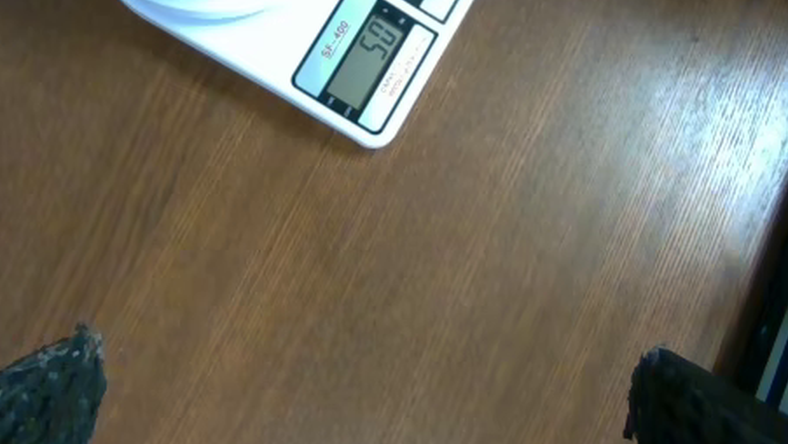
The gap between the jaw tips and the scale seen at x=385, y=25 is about 24 cm.
